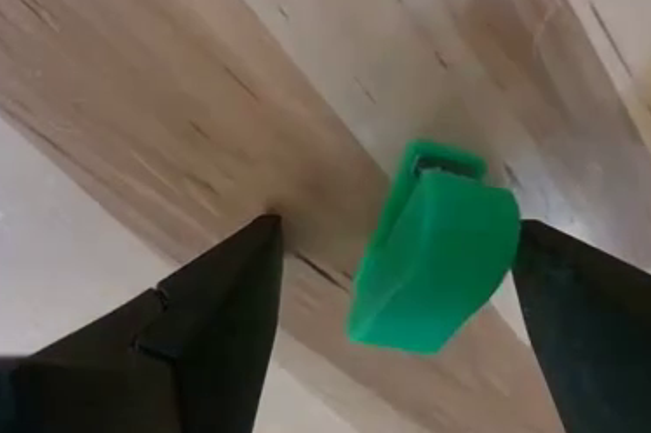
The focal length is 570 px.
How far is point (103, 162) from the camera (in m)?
0.10
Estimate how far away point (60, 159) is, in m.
0.10
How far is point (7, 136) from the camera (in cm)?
9.3
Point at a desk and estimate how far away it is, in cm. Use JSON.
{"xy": [0, 223], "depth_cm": 9.9}
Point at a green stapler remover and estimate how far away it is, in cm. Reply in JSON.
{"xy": [432, 266], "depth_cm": 8.8}
